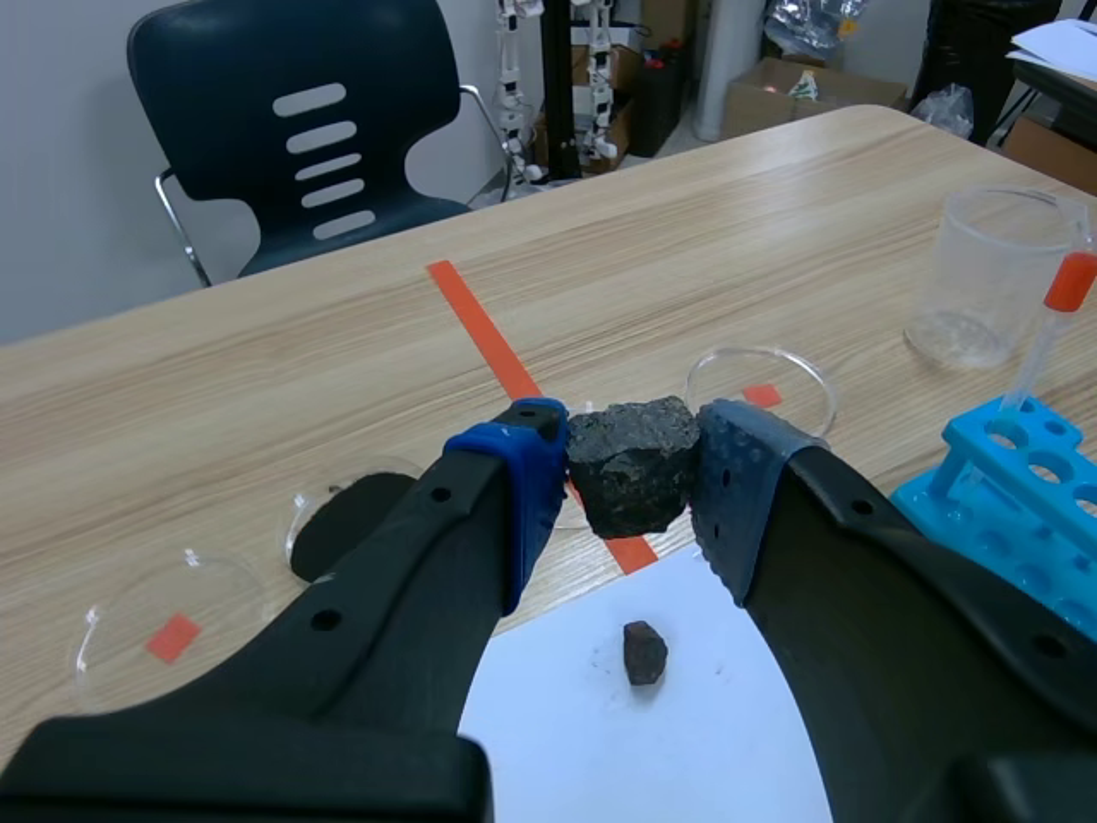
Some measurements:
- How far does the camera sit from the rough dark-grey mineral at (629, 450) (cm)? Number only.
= 12.9
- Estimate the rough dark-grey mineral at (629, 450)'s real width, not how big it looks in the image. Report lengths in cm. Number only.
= 2.5
